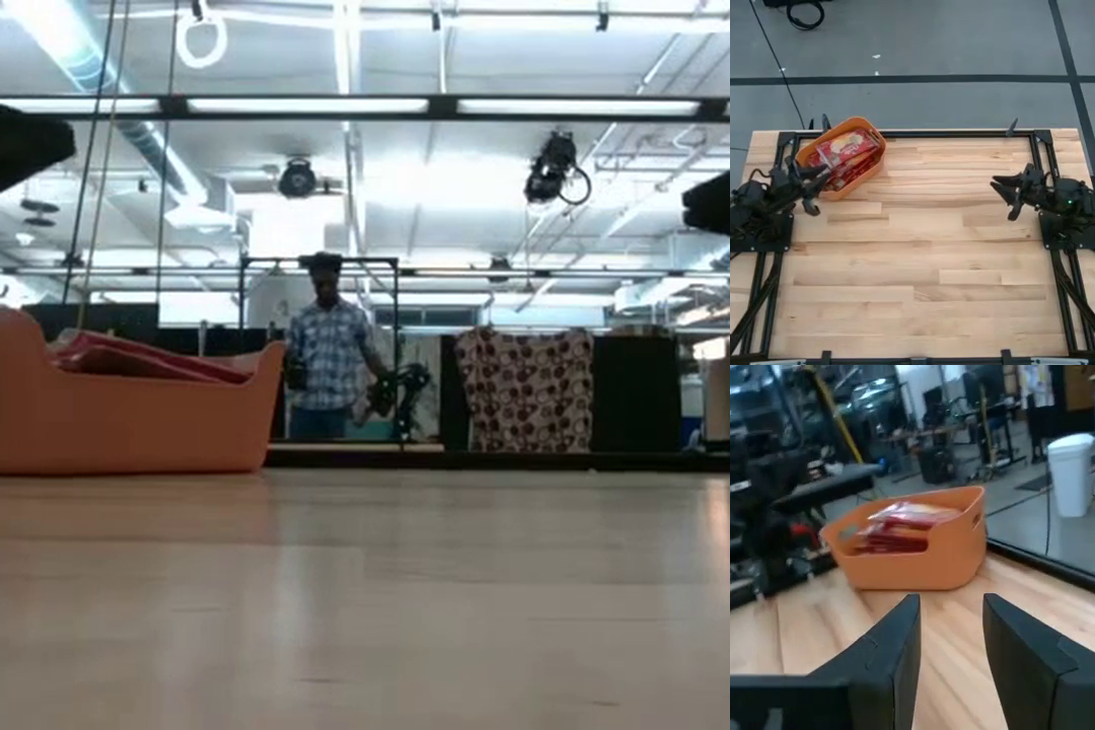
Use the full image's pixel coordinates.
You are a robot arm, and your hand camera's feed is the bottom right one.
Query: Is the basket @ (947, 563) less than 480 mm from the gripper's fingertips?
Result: yes
